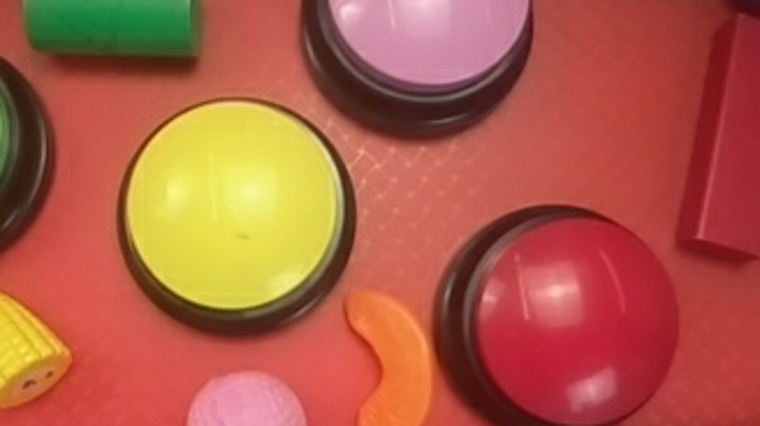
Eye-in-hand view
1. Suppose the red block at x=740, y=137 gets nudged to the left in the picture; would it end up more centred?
Yes.
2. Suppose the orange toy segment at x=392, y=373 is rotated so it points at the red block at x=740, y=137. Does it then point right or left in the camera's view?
Right.
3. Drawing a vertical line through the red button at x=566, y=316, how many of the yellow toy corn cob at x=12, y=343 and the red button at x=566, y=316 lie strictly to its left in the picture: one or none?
One.
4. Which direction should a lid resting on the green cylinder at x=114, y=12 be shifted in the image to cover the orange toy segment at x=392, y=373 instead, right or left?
Right.
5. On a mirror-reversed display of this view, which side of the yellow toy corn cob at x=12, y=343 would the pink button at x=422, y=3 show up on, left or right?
Left.
